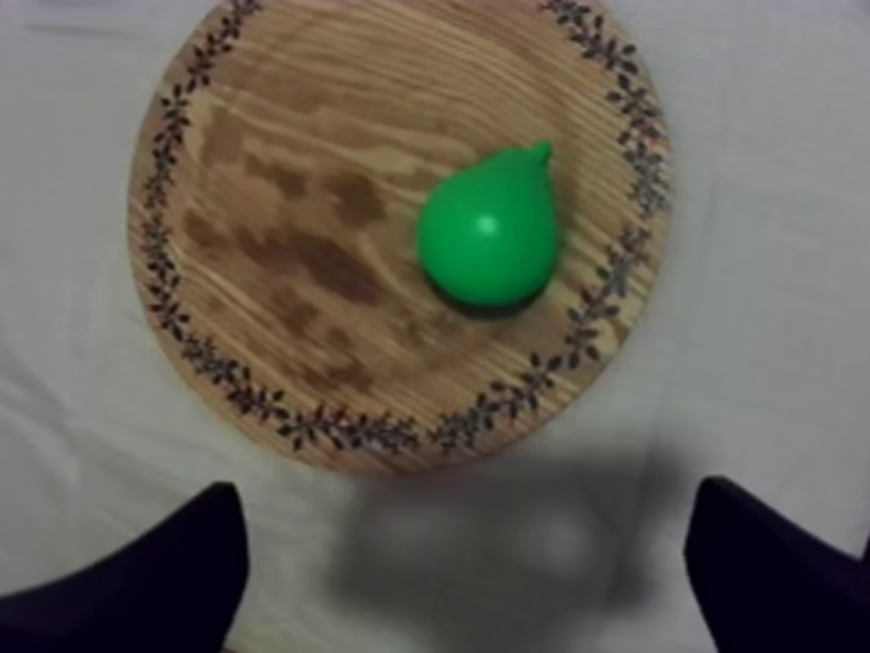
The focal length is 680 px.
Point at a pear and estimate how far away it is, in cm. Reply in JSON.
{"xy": [488, 228], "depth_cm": 30.1}
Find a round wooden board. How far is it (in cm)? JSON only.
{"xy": [336, 101], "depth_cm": 37.8}
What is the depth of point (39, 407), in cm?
43.4
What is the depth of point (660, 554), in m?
0.350
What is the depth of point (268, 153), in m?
0.387
